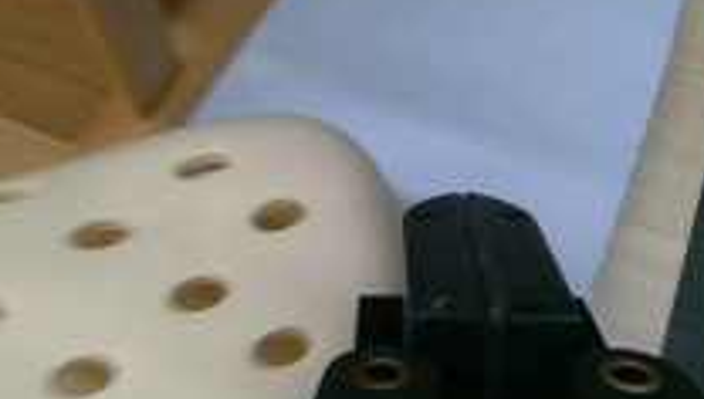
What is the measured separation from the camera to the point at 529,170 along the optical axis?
0.213m

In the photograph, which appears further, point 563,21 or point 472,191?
point 563,21

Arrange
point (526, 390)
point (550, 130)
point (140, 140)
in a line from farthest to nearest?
point (550, 130), point (140, 140), point (526, 390)

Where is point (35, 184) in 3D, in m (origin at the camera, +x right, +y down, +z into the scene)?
(-0.079, -0.004, 0.187)

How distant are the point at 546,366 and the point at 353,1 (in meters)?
0.193

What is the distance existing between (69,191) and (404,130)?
95mm

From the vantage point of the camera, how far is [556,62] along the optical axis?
232 mm

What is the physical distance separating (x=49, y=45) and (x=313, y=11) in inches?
3.31

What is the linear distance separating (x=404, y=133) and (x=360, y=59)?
3.2 centimetres

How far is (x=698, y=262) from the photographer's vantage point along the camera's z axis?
954 millimetres

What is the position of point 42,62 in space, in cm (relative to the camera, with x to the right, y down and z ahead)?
(-9.6, -4.3, 23.3)

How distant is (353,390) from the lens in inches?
2.64

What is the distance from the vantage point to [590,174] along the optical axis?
0.212 metres

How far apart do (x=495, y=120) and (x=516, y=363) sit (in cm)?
15.6

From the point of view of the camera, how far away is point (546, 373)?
7.4cm

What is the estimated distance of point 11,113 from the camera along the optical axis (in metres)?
0.223

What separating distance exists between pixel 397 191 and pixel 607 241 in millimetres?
61

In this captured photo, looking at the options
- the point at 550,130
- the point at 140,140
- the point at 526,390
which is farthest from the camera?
the point at 550,130

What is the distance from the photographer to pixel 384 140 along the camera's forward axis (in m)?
0.220

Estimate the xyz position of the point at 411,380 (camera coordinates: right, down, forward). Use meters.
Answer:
(0.006, 0.017, 0.068)

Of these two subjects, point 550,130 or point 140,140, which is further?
point 550,130

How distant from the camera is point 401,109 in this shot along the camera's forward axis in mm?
225
